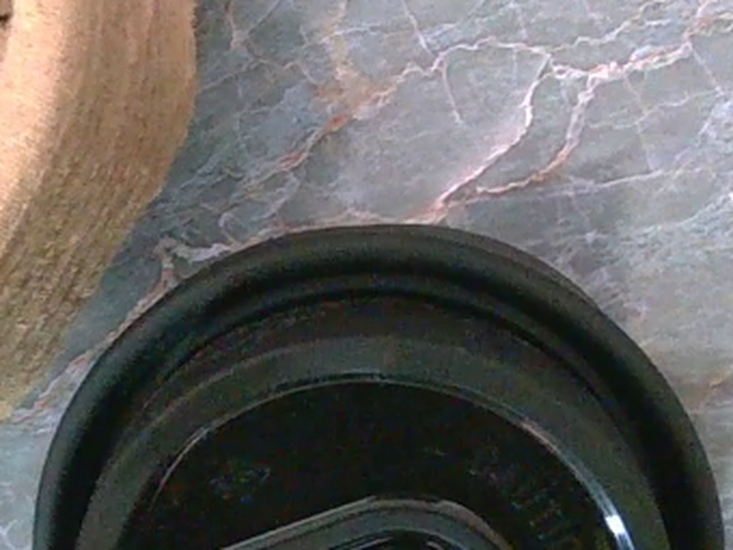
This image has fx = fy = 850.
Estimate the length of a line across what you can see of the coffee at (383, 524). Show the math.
Physical size ~ 8.7 cm
Opposite edges: (35, 524), (721, 524)
Size in the image = 721 - 35 = 686 px
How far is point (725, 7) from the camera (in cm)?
14.0
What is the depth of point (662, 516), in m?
0.102
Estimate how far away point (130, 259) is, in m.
0.166
